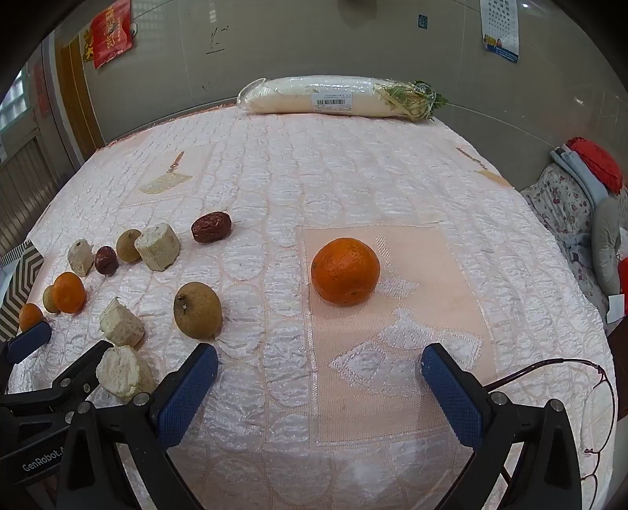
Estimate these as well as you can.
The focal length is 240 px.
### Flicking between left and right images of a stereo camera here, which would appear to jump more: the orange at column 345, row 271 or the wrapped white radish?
the orange

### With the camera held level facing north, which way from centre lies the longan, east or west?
west

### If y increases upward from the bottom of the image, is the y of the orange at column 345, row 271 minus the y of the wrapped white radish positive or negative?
negative

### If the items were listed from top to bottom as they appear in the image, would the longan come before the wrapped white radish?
no

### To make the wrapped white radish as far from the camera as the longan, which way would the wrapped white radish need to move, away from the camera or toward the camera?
toward the camera

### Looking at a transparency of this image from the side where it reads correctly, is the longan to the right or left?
left

